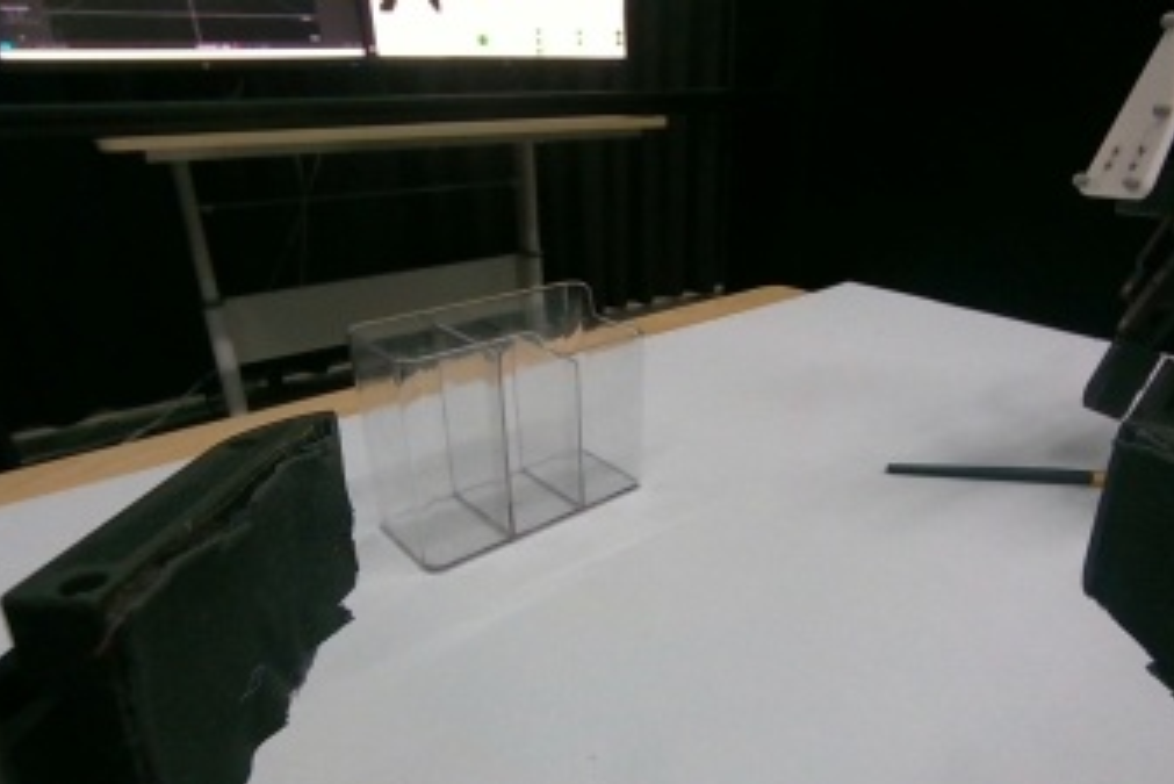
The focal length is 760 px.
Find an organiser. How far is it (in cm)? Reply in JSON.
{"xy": [503, 374], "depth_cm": 33.0}
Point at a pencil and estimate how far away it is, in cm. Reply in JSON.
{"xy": [952, 472], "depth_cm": 42.4}
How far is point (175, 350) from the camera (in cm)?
204.5
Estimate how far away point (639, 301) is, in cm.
280.6
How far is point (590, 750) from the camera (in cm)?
25.1
